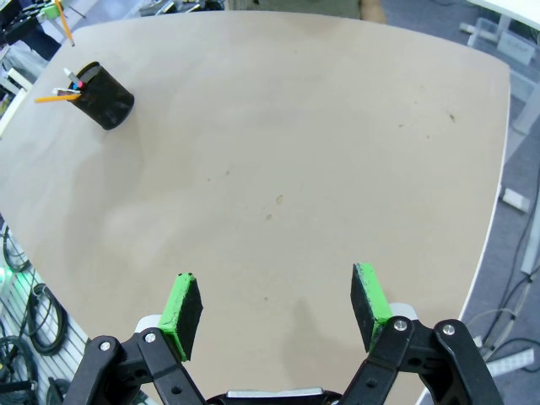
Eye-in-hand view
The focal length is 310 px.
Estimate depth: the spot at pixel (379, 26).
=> 37.9 centimetres
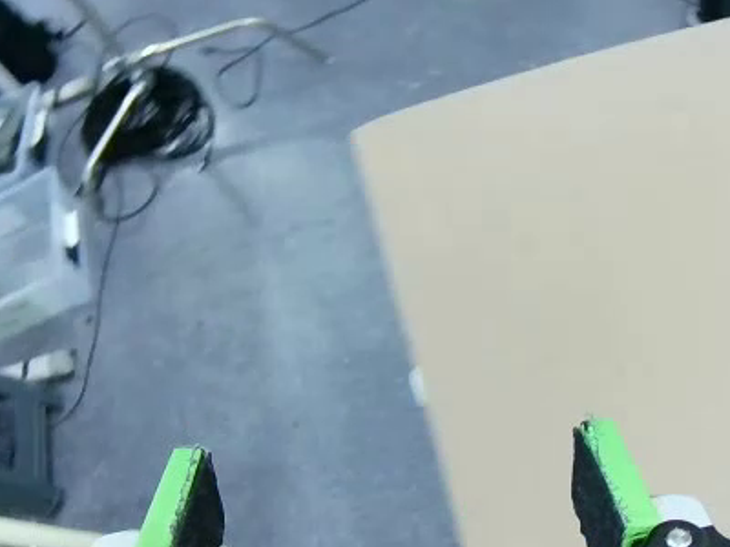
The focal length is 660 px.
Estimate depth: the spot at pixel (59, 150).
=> 192.2 centimetres
